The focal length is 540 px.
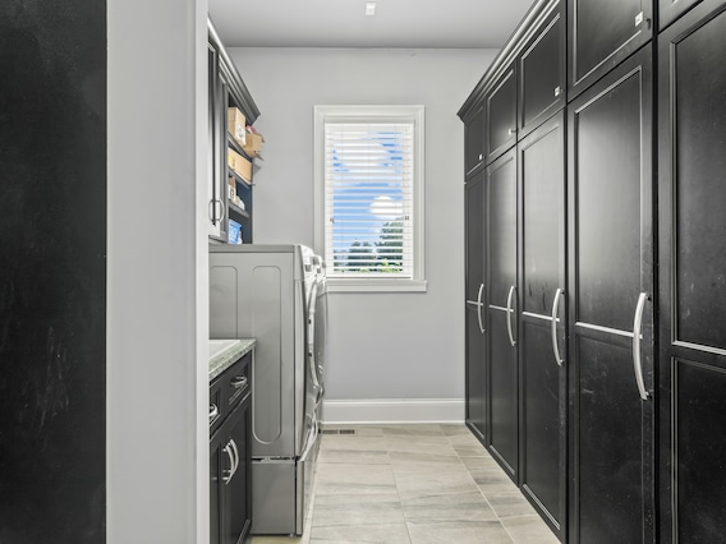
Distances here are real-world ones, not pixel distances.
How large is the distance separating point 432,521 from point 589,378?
1053mm

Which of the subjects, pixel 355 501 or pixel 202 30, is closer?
pixel 202 30

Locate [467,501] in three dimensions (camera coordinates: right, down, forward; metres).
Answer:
(0.52, 1.14, 2.70)

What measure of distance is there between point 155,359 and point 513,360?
2.32 meters

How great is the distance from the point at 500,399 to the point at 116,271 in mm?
2668

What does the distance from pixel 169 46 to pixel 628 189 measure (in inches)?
54.6

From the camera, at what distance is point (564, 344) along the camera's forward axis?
2.12m

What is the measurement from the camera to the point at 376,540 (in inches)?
89.2

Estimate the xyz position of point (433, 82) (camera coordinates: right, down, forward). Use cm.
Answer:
(54, -146, 417)

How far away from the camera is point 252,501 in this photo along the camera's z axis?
91.2 inches

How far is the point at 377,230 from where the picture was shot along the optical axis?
4.19 meters

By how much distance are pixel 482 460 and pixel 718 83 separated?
2.58 m

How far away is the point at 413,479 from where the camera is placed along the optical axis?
2993 mm

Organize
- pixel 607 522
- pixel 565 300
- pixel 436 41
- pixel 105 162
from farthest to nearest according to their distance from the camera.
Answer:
pixel 436 41 → pixel 565 300 → pixel 607 522 → pixel 105 162

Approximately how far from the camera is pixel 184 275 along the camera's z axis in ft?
2.73

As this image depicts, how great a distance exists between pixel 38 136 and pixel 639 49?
158 centimetres

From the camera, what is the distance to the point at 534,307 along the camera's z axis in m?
2.52

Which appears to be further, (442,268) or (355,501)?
(442,268)

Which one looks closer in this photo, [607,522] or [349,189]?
[607,522]

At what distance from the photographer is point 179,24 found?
825 millimetres

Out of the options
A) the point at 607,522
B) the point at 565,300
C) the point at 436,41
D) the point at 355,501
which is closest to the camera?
the point at 607,522

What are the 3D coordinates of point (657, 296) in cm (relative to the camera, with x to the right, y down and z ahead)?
(80, 7, 149)

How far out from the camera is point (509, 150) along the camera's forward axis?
2908 mm
